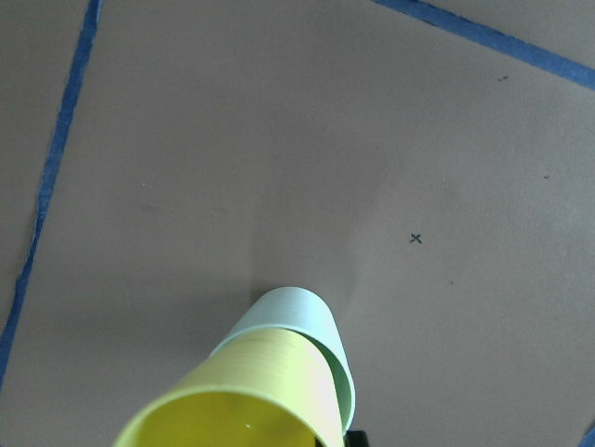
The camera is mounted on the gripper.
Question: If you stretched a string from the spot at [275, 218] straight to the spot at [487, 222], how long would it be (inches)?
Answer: approximately 5.2 inches

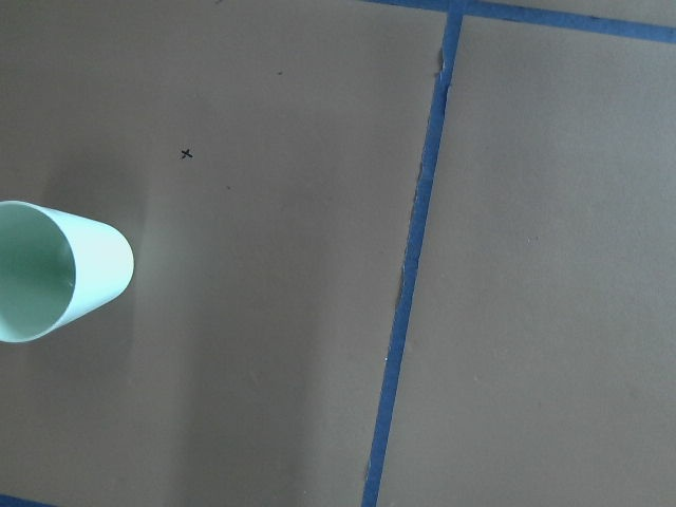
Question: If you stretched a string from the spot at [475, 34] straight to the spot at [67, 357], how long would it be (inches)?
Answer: approximately 14.2 inches

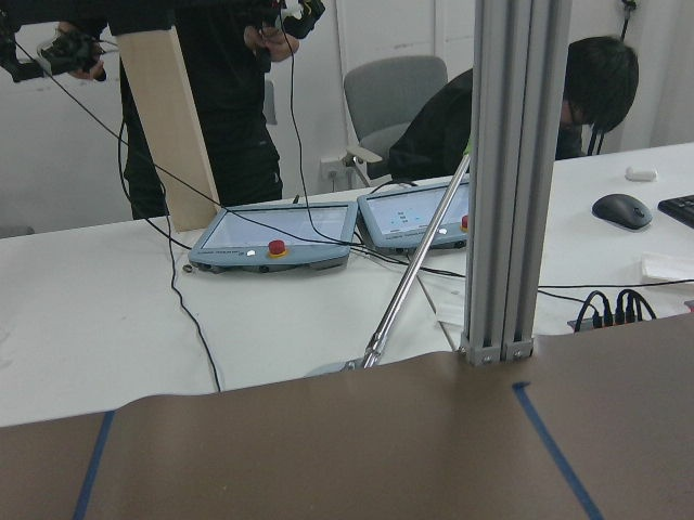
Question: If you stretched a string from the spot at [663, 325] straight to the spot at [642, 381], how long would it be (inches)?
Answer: approximately 3.1 inches

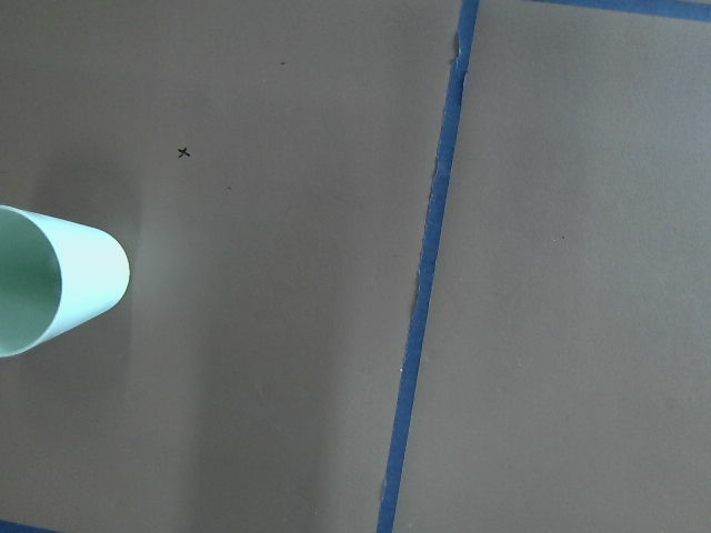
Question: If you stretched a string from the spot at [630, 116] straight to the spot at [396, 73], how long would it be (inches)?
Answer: approximately 5.6 inches

